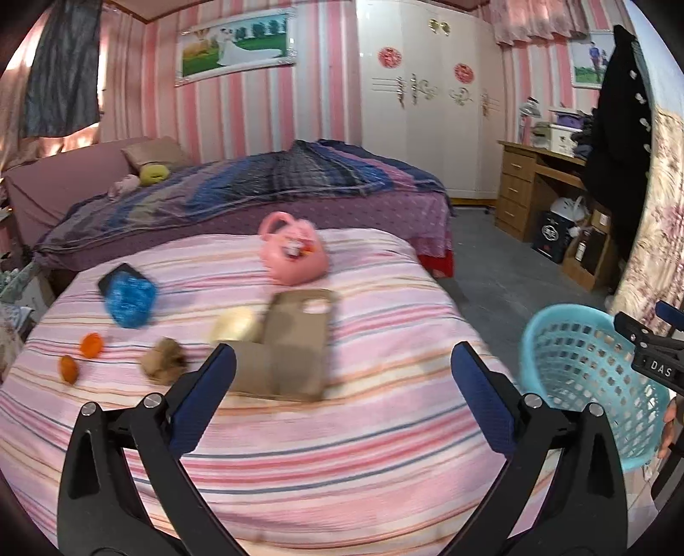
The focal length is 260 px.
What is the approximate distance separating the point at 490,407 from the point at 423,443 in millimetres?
116

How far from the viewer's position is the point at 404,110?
1.966 metres

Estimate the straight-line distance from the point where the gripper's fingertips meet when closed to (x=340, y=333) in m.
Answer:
0.136

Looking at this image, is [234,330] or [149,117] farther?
[149,117]

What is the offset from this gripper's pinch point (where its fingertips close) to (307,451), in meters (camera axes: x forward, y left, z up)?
(0.028, 0.025, -0.095)

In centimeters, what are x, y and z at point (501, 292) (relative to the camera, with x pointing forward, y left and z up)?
(116.4, -80.7, -10.4)

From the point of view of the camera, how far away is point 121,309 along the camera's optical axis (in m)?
0.250

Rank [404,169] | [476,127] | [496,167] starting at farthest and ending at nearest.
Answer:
[496,167]
[476,127]
[404,169]

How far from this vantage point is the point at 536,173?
4.693 feet

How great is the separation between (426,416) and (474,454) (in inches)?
2.03

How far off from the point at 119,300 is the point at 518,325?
4.176ft

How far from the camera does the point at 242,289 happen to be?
341 mm

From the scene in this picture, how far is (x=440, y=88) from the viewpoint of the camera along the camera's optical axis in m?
1.888

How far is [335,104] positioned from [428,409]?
290.9 centimetres

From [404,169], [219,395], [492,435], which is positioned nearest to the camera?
[492,435]

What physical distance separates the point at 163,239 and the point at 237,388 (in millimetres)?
876

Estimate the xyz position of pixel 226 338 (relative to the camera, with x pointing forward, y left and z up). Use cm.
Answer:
(24.6, 11.8, -6.7)

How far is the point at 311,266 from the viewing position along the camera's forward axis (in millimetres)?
328

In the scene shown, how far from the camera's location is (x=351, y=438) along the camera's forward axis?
0.167 m

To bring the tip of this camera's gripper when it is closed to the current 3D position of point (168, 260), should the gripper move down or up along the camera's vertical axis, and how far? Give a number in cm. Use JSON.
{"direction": "up", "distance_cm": 5.6}

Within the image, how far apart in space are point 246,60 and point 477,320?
9.933 ft

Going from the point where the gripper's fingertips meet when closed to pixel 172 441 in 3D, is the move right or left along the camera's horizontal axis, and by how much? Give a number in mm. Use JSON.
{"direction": "left", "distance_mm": 49}

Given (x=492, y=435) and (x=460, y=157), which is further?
(x=460, y=157)

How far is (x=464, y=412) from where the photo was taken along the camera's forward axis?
0.174m

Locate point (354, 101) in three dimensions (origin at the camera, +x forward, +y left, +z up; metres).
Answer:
(2.349, -0.132, 1.780)

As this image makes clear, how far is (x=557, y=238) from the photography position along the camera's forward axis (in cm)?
137.3

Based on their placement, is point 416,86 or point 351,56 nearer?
point 416,86
